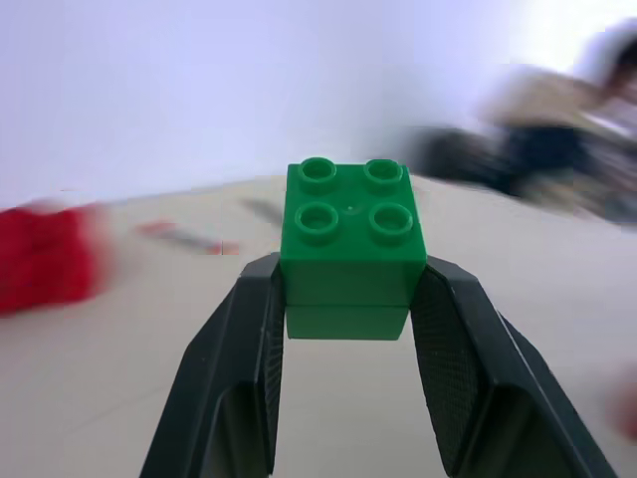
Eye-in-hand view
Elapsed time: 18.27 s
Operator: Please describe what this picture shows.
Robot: A dark two-fingered gripper holds a green toy block with four studs above a pale surface, with a red object and other blurred items in the background.
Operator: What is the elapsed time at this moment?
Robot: The elapsed time is 18.27 s.
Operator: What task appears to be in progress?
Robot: Picking up or moving a toy block.
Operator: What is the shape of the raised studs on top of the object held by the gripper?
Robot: The raised studs are round.
Operator: What is the depth value of the spot at 370,265?
Robot: 8.6 centimeters
